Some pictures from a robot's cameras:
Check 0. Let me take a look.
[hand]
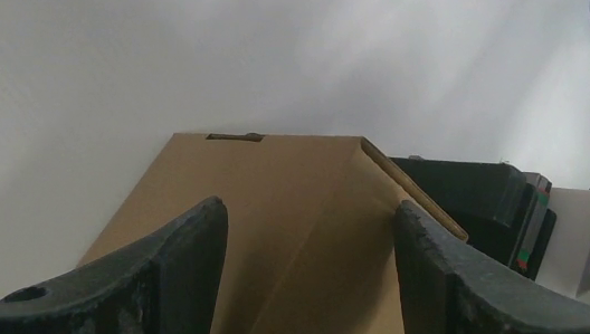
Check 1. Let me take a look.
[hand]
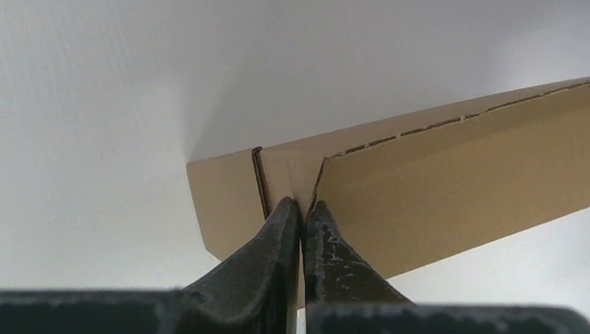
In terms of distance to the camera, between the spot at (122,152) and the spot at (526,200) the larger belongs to the spot at (122,152).
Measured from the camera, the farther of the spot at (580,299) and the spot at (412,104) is the spot at (580,299).
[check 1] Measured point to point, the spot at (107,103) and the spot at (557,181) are 26.9 cm apart.
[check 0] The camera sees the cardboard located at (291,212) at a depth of 14.0 cm.
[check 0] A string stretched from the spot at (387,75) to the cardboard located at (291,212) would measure 24.2 cm.
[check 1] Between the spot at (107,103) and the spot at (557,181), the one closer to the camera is the spot at (557,181).
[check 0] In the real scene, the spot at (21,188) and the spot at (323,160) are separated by 18.6 cm, point to point.
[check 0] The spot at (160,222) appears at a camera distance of 22.1 cm.
